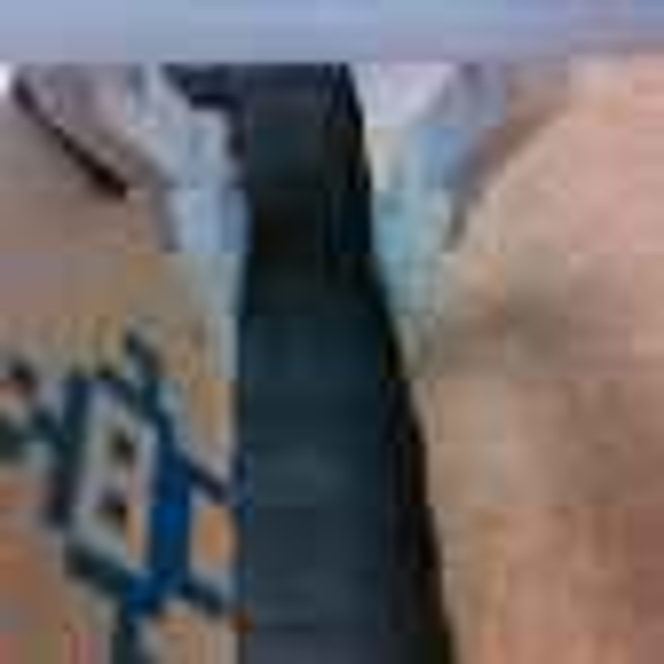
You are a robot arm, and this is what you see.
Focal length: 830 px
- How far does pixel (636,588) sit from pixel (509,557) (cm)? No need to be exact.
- 4 centimeters
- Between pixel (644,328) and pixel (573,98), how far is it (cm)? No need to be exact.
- 13 centimeters
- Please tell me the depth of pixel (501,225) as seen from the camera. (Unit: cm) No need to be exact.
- 34 centimeters
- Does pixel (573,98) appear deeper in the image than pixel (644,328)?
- Yes
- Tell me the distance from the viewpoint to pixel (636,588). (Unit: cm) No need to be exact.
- 24 centimeters
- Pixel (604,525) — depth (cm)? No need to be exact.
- 25 centimeters
